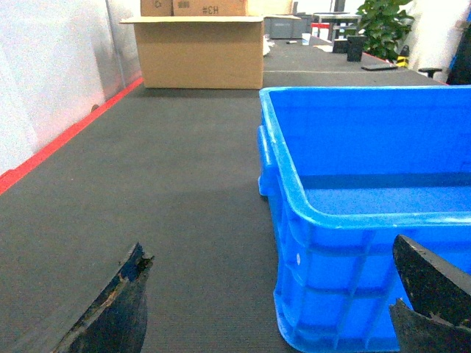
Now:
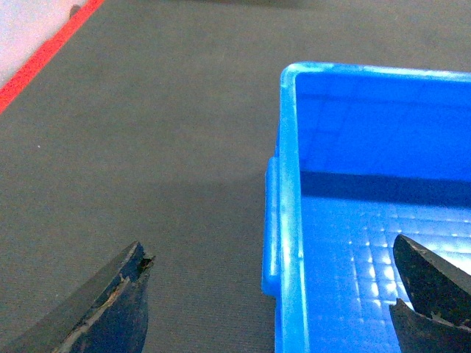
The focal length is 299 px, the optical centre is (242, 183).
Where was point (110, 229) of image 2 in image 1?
[135, 221]
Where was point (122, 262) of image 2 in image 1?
on the gripper
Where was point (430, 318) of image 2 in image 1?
on the gripper
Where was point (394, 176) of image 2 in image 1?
[355, 174]
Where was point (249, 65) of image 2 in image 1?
[236, 127]
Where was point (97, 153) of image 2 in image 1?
[120, 180]
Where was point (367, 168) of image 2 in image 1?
[333, 168]
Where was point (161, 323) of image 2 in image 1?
[183, 270]
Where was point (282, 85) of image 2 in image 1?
[262, 100]
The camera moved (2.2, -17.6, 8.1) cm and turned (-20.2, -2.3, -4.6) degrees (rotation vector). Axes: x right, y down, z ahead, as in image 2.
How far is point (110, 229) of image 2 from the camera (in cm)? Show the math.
Same point in image 1: (135, 221)
Lens distortion: small
Without the rotation = (135, 221) rotated by (20.2, 2.3, 4.6) degrees = (148, 106)
Parallax in y = 106 - 229 = -123 px
Pixels from centre = 106 - 183 = -77 px
Depth = (focal length * move down - pixels from centre * move ahead) / parallax = (299 * (-17.6) - (-77) * 8.1) / (-123) = (-5262.4 - (-623.7)) / (-123) = -4638.7 / (-123) = 37.7 cm
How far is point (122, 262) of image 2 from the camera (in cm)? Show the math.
Same point in image 1: it moves with the camera, so can't triangulate
Estimated depth: about 8.3 cm
